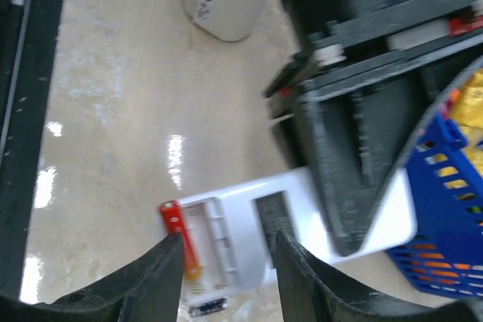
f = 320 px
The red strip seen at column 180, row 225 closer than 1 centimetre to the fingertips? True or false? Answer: False.
